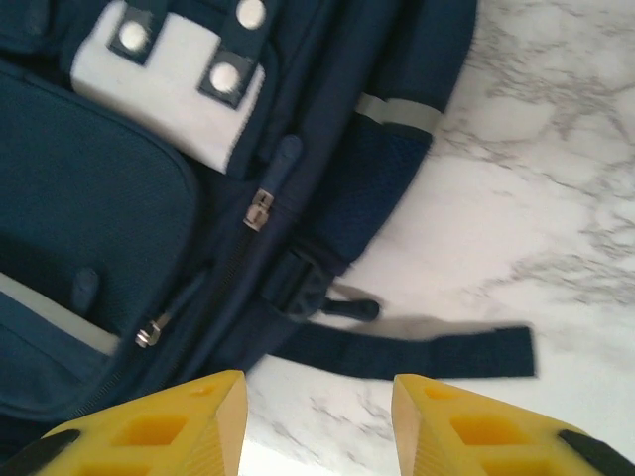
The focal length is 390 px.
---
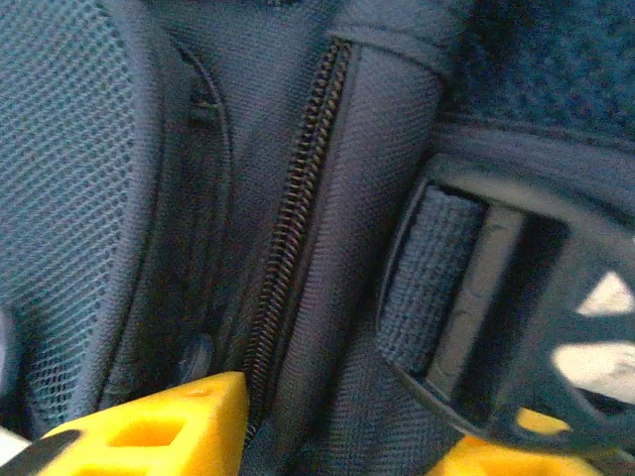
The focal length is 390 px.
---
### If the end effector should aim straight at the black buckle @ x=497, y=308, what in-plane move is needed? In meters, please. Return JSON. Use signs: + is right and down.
{"right_m": 0.03, "down_m": -0.04}

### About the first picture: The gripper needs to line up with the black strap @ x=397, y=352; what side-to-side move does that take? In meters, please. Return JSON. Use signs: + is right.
{"right_m": 0.04}

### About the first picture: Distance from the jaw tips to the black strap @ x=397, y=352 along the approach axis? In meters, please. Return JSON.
{"value_m": 0.09}

